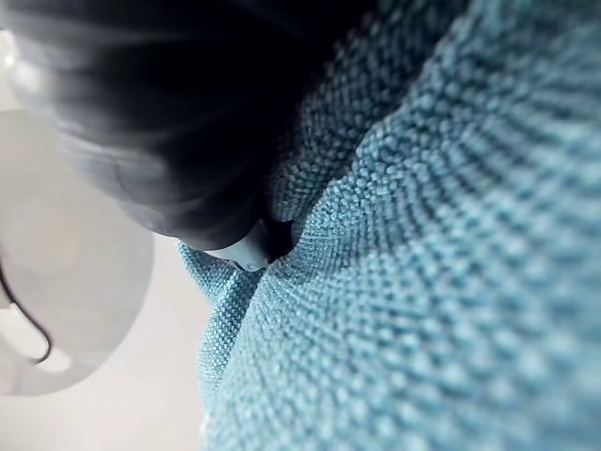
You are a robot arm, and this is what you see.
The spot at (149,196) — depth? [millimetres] 62 millimetres
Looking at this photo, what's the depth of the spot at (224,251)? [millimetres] 84 millimetres
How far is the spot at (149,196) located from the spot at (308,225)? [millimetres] 37 millimetres
